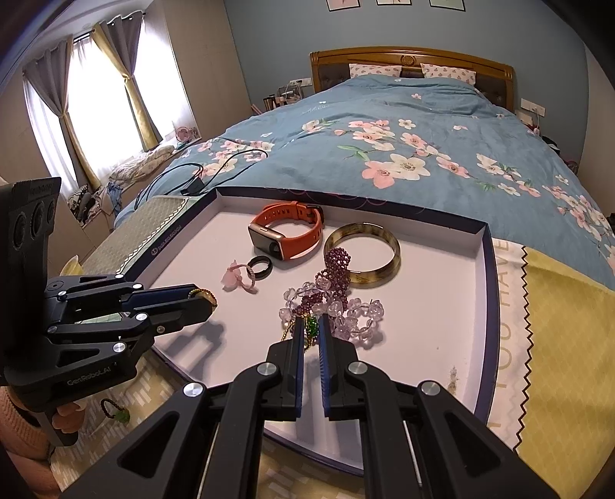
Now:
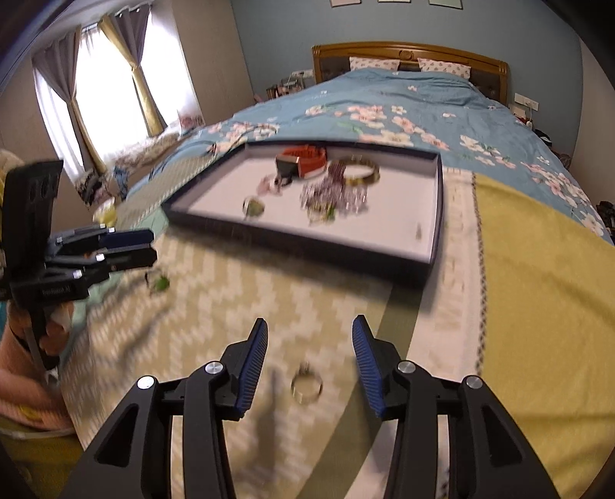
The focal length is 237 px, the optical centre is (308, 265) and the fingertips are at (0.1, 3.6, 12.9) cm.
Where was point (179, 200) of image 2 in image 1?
[138, 277]
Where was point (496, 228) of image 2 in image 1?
[545, 349]
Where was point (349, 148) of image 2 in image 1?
[355, 209]
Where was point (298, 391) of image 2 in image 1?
out of view
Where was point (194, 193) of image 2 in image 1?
[155, 268]
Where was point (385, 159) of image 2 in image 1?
[407, 227]
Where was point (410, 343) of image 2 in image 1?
out of view
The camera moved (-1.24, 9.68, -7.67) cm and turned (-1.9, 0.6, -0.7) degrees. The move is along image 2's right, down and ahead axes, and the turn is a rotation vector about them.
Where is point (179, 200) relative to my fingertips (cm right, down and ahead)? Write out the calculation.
Match in image 1: (138, 277)
Lens distortion: too large to triangulate
Depth by eye ≈ 26.9 cm
Right of the camera ≈ -17.0 cm
Down from the camera ≈ -8.5 cm
Offset = (right, down, depth) − fingertips = (-17.0, -8.5, 26.9) − (0.1, 3.6, 12.9) = (-17.1, -12.1, 14.0) cm
Would closing now pinch that exact spot? no
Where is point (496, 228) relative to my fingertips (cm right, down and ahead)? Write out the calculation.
Match in image 1: (545, 349)
Lens distortion: too large to triangulate
Depth by eye ≈ 17.8 cm
Right of the camera ≈ 18.6 cm
Down from the camera ≈ -3.7 cm
Offset = (right, down, depth) − fingertips = (18.6, -3.7, 17.8) − (0.1, 3.6, 12.9) = (18.5, -7.3, 4.9) cm
Would closing now pinch that exact spot? no
